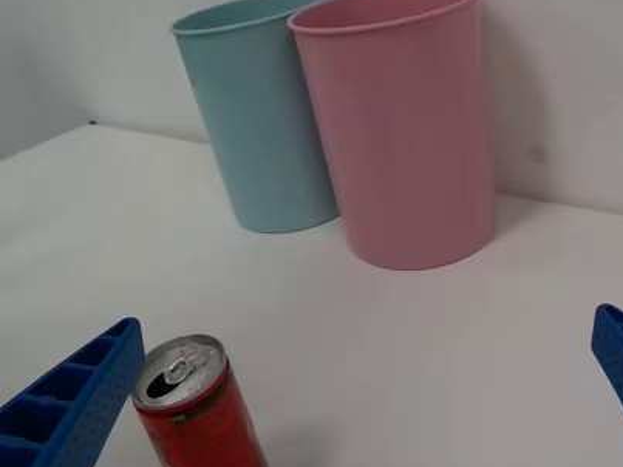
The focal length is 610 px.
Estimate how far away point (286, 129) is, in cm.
58.8
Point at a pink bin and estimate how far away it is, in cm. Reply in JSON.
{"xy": [402, 122], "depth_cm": 47.6}
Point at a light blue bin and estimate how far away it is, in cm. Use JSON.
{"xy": [262, 110], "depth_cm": 57.6}
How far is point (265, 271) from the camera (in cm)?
57.9
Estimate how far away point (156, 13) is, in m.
0.87
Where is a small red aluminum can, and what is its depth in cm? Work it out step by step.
Position in the image: (200, 435)
Edges: (154, 452), (250, 416)
Size in the image = sqrt((250 - 154)**2 + (452 - 416)**2) = 103 px
Physical size ~ 5.2 cm
Distance = focal length * physical size / size in the image = 610 * 5.2 / 103 = 30.8 cm
